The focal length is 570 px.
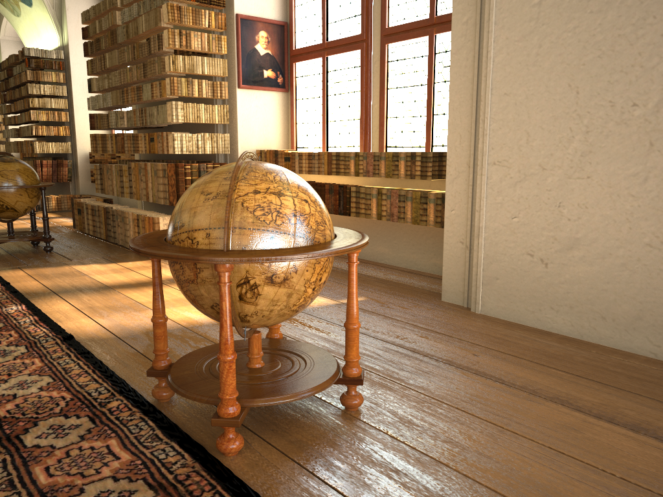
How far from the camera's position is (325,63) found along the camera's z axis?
309 inches

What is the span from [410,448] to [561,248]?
7.95 feet

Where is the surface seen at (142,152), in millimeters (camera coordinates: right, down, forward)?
(-2851, -1620, 8641)

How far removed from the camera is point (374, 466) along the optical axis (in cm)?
266

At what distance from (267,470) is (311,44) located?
681 cm

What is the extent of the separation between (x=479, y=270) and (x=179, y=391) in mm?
3080

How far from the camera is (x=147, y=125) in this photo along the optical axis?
8.68 meters

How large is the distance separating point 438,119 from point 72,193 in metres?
11.4

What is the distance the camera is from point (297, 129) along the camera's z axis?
8616 mm

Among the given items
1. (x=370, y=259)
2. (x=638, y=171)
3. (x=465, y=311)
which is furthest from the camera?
(x=370, y=259)

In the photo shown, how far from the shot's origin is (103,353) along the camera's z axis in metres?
4.15

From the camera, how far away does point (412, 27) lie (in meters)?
6.60

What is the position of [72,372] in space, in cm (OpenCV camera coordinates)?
(-168, 73, 372)

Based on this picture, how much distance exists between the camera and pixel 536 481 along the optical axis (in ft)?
8.38

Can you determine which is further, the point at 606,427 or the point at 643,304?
the point at 643,304

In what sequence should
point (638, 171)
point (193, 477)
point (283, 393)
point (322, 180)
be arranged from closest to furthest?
point (193, 477)
point (283, 393)
point (638, 171)
point (322, 180)

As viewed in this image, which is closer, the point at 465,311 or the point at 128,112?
the point at 465,311

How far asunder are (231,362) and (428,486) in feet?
3.41

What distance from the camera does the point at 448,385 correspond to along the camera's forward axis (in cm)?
359

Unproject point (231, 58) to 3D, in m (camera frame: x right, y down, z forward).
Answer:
(-1.42, -2.86, 8.15)

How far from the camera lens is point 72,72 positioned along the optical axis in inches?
550

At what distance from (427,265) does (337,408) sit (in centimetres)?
391

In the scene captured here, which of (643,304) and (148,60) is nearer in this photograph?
(643,304)
